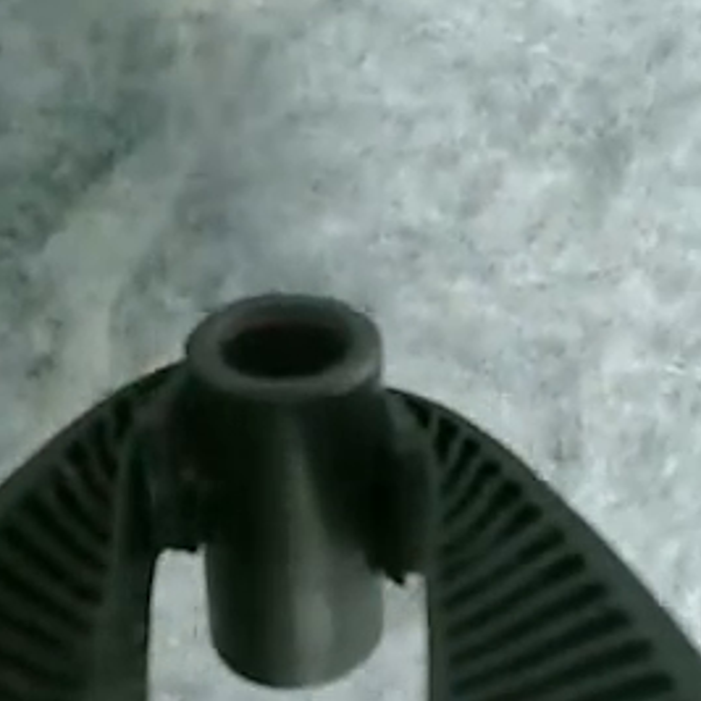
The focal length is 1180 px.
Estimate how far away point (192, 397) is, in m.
0.113
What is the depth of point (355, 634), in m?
0.122
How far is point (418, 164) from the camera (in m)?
0.189
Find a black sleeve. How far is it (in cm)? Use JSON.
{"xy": [284, 544], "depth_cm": 11.4}
